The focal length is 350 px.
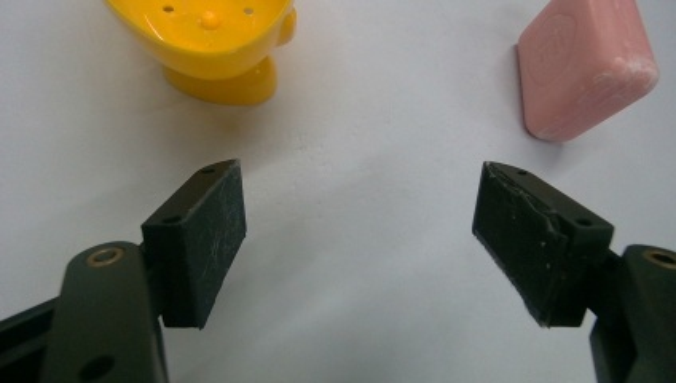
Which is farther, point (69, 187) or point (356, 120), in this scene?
point (356, 120)

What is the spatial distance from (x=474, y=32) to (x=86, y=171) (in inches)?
8.56

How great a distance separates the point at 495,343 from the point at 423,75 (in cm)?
13.5

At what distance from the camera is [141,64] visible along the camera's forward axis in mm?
151

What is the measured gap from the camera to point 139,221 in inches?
4.95

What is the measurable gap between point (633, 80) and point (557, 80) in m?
0.031

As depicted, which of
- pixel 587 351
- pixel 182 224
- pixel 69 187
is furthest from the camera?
pixel 587 351

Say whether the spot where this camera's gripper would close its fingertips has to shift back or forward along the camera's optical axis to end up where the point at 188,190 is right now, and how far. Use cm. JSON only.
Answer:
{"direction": "back", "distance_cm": 2.4}

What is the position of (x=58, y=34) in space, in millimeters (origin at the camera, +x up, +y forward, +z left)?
(68, 148, 121)

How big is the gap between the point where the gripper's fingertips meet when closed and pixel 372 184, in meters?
0.047

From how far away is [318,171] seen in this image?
0.150 metres

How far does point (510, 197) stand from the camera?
9.0cm

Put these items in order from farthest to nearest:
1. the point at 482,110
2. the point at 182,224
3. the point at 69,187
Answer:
1. the point at 482,110
2. the point at 69,187
3. the point at 182,224

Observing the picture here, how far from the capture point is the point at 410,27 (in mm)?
201

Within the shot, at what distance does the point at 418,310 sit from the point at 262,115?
0.106 metres

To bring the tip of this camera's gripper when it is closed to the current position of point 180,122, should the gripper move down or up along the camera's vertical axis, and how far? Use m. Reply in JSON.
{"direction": "up", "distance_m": 0.025}

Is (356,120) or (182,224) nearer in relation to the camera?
(182,224)

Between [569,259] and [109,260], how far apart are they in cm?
9.4

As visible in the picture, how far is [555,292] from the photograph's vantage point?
0.246 ft

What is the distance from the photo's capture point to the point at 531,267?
0.268ft

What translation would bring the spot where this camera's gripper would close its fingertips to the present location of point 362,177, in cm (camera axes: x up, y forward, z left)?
(0.1, 4.6, -0.6)

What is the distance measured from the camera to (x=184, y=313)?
0.075 m

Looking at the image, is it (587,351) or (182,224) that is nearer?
(182,224)

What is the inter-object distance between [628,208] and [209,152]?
0.704ft

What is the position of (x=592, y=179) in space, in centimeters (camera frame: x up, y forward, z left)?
(0.7, 18.6, -13.8)

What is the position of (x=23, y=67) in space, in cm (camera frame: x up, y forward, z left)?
(5.0, 13.9, 12.7)

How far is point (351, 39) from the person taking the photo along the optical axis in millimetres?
187
